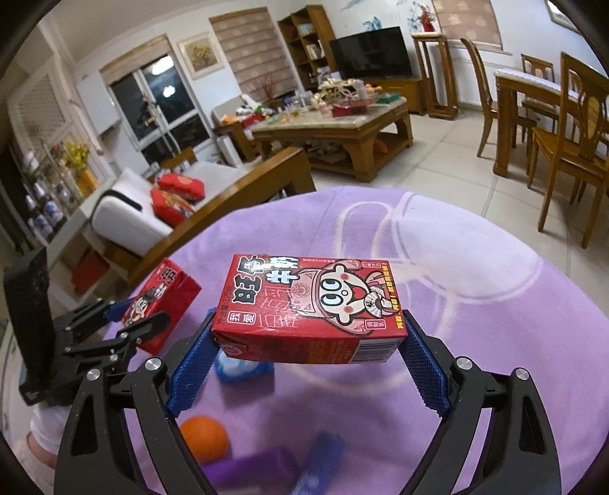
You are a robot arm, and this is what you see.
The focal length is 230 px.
Relative to the camera, point (289, 118) is deeper than point (356, 249) by 1.75 meters.
The camera sees point (301, 102) at a depth of 2.16 meters.
The camera's distance to point (346, 274) comes out to 0.12 meters.
The distance between the lens and point (345, 434) is 0.12 meters.
For point (154, 128) versus point (310, 89), closer to the camera is point (154, 128).
